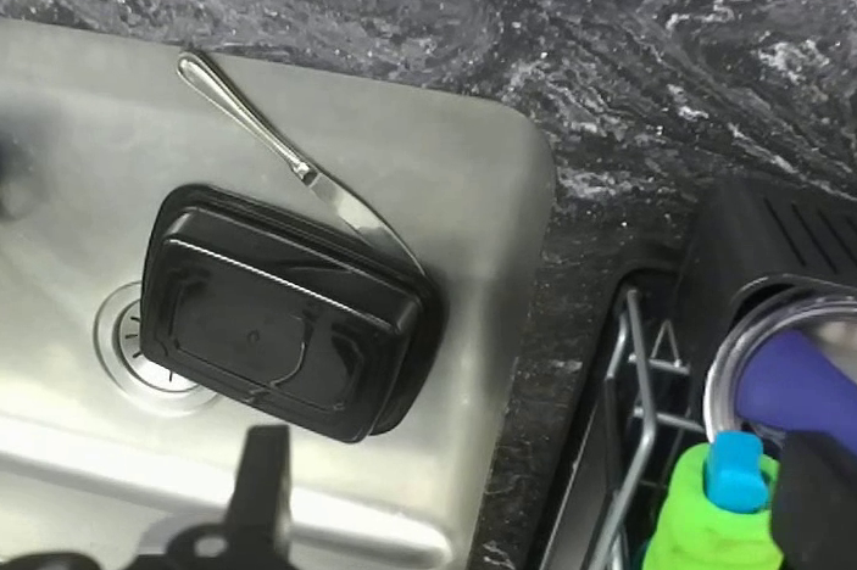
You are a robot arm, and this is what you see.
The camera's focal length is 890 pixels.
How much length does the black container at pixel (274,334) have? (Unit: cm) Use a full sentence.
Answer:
The true length of the black container at pixel (274,334), not its pixel size, is 22.0 cm.
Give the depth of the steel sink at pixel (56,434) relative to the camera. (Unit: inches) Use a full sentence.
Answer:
The distance from the camera to the steel sink at pixel (56,434) is 30.6 in.
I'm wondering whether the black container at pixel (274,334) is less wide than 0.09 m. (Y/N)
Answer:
N
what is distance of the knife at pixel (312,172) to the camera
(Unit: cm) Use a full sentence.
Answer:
Relative to the camera, the knife at pixel (312,172) sits at a depth of 61.4 cm.
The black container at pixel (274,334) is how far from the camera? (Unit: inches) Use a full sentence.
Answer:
The black container at pixel (274,334) lies at roughly 25.4 in from the camera.
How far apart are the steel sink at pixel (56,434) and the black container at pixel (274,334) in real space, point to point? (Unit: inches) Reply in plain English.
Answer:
Straight-line distance, the steel sink at pixel (56,434) to the black container at pixel (274,334): 10.1 in.
